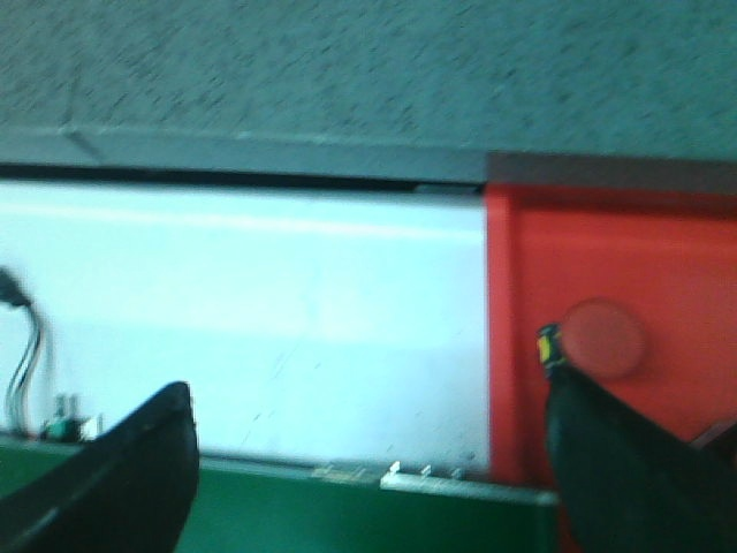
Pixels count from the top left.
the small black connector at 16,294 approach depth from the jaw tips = 0.24 metres
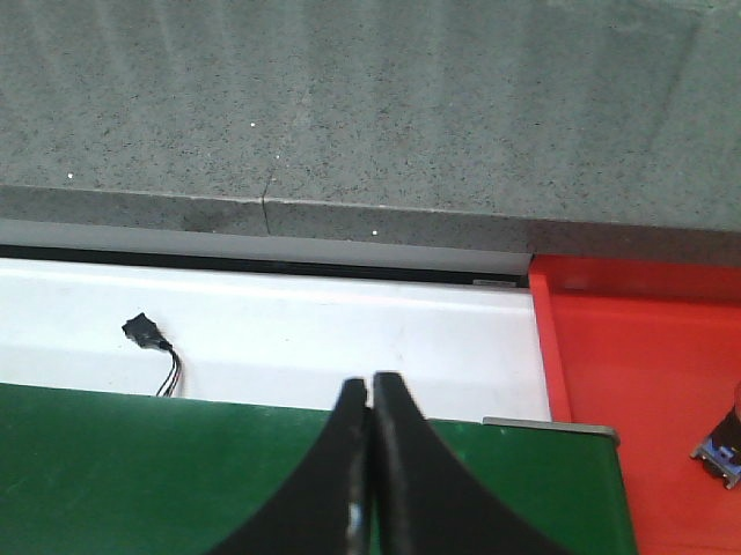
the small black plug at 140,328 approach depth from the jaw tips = 0.33 metres
